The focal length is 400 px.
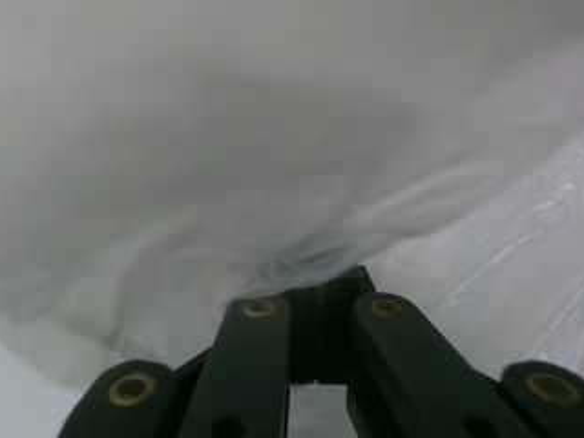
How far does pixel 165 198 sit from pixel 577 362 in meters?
0.155

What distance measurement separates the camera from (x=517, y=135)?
15.5 centimetres

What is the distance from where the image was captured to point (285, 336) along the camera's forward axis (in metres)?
0.066

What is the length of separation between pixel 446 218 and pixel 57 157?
14.6cm

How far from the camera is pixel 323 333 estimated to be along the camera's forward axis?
84 millimetres

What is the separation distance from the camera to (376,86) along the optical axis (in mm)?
150

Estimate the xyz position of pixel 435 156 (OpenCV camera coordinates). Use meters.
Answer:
(0.053, -0.023, 0.152)

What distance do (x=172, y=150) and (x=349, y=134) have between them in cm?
6.7

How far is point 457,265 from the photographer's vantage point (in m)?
0.148

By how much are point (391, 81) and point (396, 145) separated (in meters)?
0.024

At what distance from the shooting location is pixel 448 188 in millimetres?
152

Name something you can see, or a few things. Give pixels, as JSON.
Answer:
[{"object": "film", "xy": [305, 261]}]

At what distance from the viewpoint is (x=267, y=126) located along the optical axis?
0.491ft

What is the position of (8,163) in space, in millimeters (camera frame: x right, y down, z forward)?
(-103, -20, 136)

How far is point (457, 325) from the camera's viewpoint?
14.4 cm
